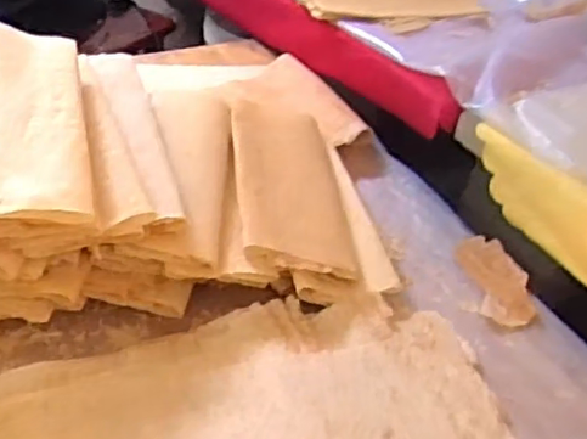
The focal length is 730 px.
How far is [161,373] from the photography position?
642mm

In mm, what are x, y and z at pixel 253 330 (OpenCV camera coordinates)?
(-39, 107, 700)

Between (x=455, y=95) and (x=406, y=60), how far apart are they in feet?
0.358

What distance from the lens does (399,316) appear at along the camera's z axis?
75.3 cm

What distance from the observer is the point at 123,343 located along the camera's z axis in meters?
0.687

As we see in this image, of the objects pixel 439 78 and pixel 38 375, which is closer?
pixel 38 375

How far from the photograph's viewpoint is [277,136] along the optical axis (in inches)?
33.84

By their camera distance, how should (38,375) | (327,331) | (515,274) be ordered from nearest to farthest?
1. (38,375)
2. (327,331)
3. (515,274)

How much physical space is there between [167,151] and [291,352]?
25.9cm

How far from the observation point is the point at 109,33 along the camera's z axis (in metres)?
1.647

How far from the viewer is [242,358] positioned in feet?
2.193

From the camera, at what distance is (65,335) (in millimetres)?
701

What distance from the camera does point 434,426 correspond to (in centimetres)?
63.3

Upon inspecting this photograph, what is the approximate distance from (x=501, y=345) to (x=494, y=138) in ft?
0.768

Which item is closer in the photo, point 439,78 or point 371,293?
point 371,293

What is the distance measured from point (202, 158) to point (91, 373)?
0.266 m

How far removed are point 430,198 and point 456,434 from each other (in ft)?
1.198

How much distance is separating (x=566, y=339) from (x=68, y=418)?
47.7cm

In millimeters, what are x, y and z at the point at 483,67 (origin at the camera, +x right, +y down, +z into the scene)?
(226, -182, 909)

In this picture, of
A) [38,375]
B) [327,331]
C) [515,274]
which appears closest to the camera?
[38,375]

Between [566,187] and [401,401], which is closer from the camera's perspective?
[401,401]

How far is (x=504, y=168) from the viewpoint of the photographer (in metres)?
0.816

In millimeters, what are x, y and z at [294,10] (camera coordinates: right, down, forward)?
(0, -343, 1218)
